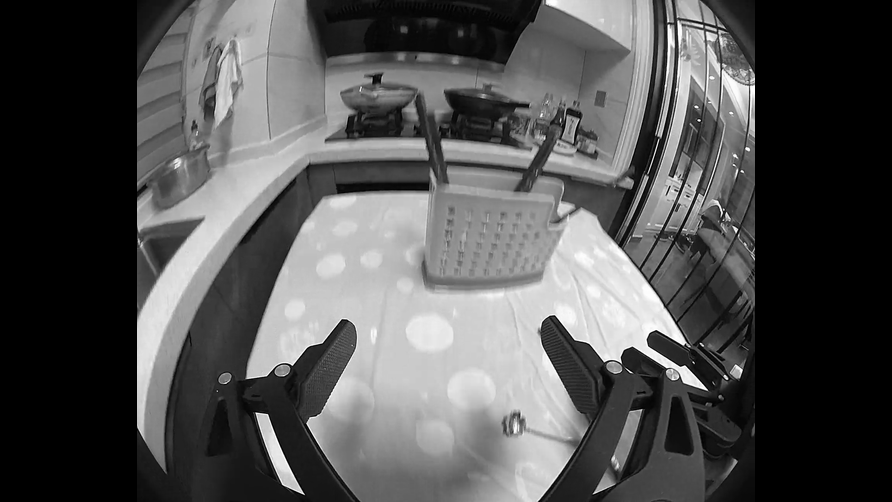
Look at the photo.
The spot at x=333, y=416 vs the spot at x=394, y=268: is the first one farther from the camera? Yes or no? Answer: no
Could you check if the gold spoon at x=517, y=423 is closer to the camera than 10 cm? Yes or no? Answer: no
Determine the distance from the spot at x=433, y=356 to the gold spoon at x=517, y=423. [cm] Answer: 11.5
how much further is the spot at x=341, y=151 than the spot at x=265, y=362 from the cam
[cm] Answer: 43.0
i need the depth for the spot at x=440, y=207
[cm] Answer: 24.1
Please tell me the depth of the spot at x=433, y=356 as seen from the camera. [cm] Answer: 23.8
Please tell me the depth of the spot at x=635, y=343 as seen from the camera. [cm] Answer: 25.8
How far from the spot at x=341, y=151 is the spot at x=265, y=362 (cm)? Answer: 61.3
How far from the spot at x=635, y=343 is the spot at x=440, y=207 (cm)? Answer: 34.9
